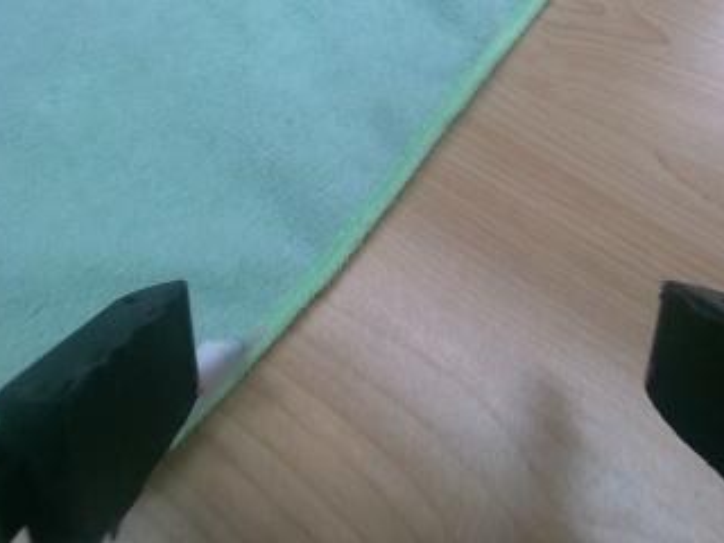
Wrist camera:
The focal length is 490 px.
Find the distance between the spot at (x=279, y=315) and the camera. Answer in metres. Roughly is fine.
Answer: 0.14 m
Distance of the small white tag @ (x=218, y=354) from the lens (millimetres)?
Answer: 133 mm
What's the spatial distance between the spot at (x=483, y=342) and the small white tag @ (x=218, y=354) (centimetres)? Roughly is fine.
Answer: 7 cm
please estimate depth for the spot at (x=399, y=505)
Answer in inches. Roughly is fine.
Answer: 5 in
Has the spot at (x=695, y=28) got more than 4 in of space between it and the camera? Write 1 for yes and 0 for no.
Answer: 1
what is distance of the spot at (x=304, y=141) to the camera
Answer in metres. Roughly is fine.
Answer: 0.16 m
